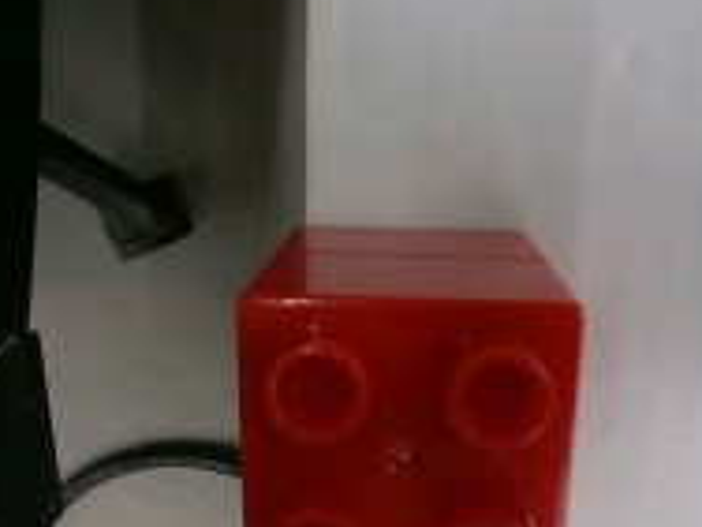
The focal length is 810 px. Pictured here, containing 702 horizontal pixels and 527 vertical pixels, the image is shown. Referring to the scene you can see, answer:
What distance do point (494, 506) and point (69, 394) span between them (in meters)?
0.65

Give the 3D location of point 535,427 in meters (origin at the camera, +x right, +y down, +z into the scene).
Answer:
(0.016, 0.015, 0.071)

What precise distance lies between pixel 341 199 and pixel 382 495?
47 mm

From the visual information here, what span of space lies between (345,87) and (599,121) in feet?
0.11

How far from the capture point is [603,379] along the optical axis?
113 millimetres

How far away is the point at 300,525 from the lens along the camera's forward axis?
7.4 centimetres

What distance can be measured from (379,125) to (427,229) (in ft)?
0.05

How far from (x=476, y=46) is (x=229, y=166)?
0.54 m

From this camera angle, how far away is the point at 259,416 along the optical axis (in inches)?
2.94

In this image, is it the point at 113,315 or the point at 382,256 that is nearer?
the point at 382,256

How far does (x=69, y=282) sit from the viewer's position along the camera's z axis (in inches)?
25.47

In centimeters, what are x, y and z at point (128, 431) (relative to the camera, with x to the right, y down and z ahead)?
(-18.6, 14.1, 66.9)

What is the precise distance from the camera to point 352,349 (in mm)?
73

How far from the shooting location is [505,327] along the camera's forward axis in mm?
72

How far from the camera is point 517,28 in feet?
0.35

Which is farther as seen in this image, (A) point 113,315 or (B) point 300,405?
(A) point 113,315

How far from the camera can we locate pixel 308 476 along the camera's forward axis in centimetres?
7.5

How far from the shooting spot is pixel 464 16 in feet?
0.35

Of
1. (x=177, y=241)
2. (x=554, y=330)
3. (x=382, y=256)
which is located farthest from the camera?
(x=177, y=241)

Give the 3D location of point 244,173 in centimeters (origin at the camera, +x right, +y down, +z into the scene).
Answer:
(-8.2, -6.8, 63.5)

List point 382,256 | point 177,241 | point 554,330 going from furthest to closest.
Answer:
1. point 177,241
2. point 382,256
3. point 554,330

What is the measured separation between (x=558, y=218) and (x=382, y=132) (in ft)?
0.09
